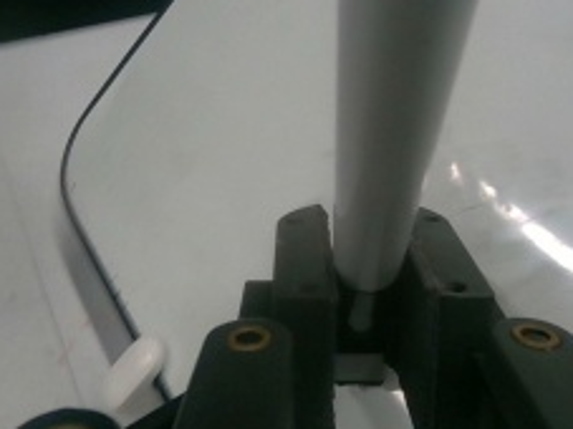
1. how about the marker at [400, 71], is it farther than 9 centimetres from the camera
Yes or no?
no
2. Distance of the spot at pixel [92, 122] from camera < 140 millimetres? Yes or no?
no
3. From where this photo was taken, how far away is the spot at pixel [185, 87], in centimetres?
19.0 centimetres
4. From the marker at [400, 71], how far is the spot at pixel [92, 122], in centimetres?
19.0 centimetres
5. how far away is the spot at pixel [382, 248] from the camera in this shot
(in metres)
0.077 metres
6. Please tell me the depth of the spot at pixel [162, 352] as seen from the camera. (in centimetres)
15.0 centimetres
